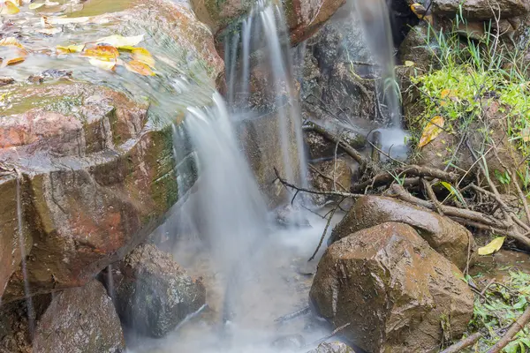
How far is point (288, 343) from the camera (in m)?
3.461
